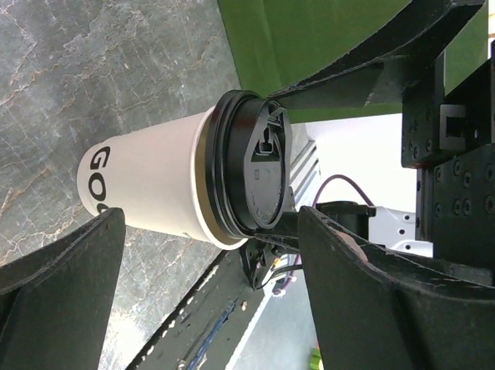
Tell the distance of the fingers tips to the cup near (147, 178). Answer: 2.8 inches
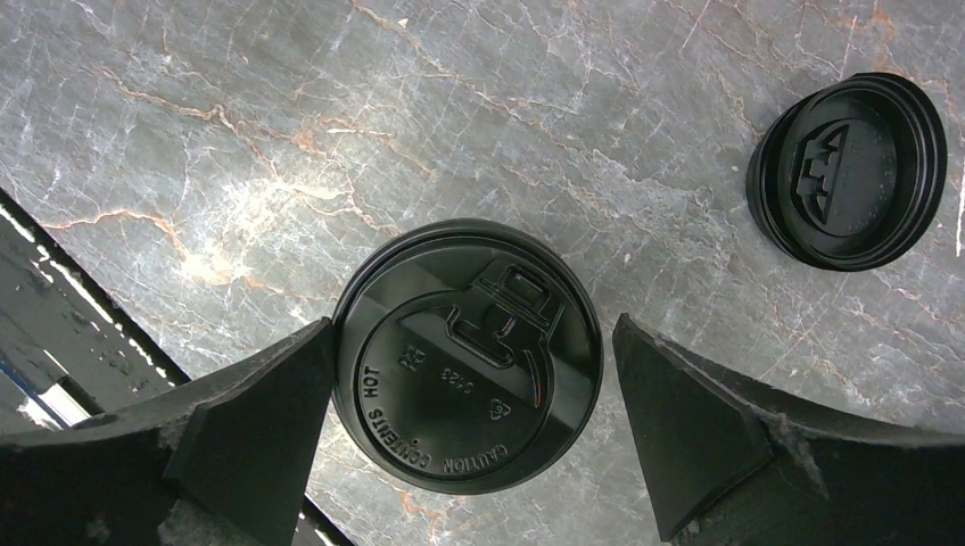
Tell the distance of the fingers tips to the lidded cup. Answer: 0.3 inches
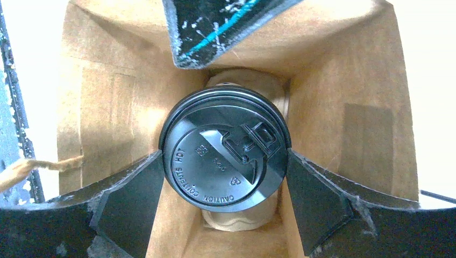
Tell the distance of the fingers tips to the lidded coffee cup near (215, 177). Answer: 0.6 inches
